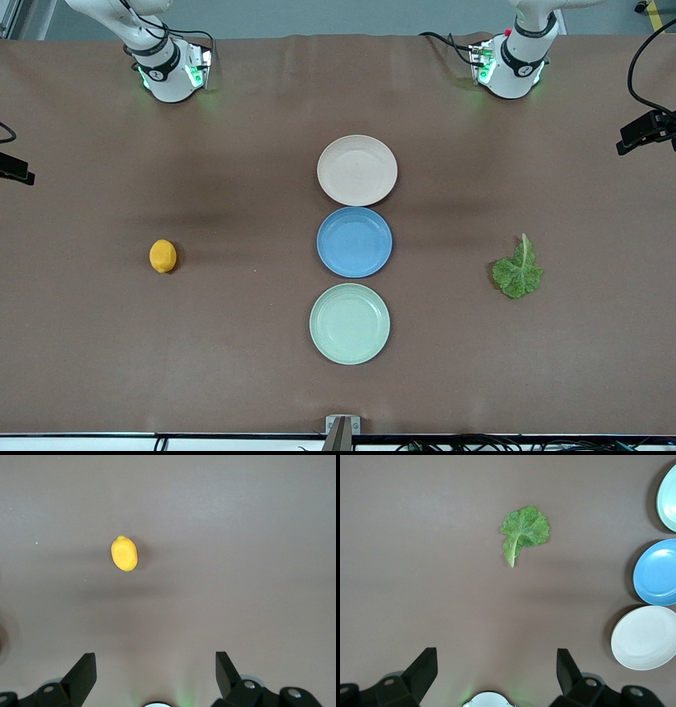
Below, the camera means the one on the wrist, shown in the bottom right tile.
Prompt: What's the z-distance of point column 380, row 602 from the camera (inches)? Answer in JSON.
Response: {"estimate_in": 25}

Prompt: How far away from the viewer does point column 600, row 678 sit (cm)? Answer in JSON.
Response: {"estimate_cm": 70}

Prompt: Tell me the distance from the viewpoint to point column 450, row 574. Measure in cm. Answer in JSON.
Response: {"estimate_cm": 61}

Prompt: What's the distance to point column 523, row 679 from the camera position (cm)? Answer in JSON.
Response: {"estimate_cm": 70}

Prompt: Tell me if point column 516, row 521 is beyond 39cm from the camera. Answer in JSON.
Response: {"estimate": true}

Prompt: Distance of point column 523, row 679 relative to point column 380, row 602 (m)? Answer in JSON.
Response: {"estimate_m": 0.54}

